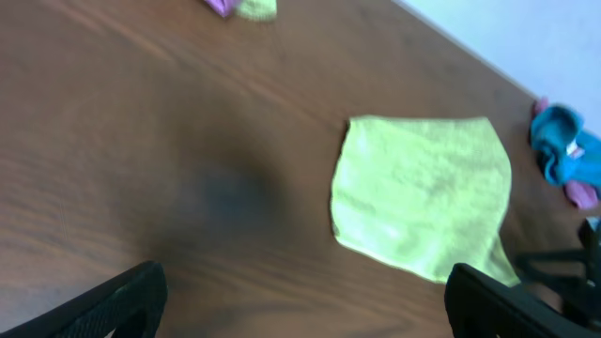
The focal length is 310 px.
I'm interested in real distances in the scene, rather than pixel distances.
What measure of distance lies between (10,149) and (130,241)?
94 millimetres

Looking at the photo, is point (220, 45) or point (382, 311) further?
point (220, 45)

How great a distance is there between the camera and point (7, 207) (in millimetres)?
184

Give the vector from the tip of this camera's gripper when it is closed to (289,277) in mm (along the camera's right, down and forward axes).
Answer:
(-10, 56, 158)

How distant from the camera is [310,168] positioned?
307 mm

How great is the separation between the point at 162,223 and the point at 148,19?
193mm

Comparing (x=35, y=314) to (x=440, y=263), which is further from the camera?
(x=440, y=263)

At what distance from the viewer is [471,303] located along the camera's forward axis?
0.265 feet

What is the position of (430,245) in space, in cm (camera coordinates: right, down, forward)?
(14.0, 8.3, 33.4)

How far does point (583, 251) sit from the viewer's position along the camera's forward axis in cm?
31.4

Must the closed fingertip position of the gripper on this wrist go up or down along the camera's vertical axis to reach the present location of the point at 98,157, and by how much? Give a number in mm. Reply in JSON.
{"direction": "up", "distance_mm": 43}

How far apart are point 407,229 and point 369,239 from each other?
0.172 ft

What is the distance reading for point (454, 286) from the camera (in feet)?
0.298

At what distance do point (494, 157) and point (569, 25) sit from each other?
43.4 cm

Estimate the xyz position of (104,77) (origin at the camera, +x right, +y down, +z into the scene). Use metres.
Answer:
(-0.158, -0.073, 0.241)

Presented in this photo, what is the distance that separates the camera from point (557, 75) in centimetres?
67.8

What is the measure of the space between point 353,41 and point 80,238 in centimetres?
38.8

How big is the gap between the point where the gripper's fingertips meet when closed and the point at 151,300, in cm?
4.4

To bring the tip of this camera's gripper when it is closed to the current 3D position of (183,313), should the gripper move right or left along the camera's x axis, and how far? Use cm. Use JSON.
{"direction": "left", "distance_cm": 8.1}

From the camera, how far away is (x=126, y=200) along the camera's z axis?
216mm

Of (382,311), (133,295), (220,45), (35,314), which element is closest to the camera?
(133,295)

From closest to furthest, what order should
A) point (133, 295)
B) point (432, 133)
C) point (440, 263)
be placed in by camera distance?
point (133, 295) → point (440, 263) → point (432, 133)

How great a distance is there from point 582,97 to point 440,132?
1.972 feet

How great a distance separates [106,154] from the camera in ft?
0.726

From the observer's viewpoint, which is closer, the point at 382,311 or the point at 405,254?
the point at 382,311

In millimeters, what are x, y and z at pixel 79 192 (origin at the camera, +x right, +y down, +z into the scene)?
(-151, 16, 204)

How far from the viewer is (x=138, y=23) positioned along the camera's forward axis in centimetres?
27.4
